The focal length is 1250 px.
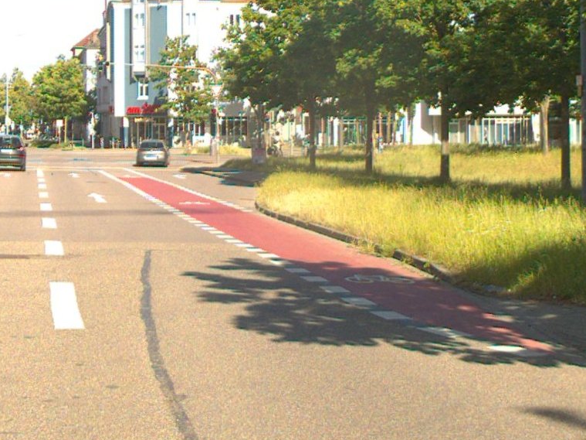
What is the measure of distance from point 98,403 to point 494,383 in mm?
2624

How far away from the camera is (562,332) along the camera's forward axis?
427 inches

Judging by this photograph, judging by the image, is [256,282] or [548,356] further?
[256,282]

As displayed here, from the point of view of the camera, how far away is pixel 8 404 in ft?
23.5

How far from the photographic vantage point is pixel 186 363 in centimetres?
874

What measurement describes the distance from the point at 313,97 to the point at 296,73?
29.3 ft

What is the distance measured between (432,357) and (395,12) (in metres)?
27.0

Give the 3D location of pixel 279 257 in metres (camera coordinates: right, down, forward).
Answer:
(-0.20, 0.47, 16.82)

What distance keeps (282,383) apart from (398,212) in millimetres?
11037

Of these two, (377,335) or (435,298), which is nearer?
(377,335)

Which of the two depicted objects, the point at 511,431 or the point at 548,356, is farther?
the point at 548,356

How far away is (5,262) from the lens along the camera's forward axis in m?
15.3

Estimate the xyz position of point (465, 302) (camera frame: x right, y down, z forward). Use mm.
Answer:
(1671, 764, 12531)

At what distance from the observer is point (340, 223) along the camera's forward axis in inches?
857

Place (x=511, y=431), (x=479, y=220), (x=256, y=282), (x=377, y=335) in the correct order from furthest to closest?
(x=479, y=220)
(x=256, y=282)
(x=377, y=335)
(x=511, y=431)

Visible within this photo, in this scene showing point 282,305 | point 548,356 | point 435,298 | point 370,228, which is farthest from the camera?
point 370,228

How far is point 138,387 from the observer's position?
7778 mm

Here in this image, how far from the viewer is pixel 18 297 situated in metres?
12.2

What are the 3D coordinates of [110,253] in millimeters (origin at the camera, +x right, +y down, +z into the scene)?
(-2491, 435, 16905)

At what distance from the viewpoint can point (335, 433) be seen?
681 cm

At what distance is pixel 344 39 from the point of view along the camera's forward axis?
38.1m

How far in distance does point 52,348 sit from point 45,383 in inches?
57.6

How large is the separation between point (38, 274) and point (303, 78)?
105ft
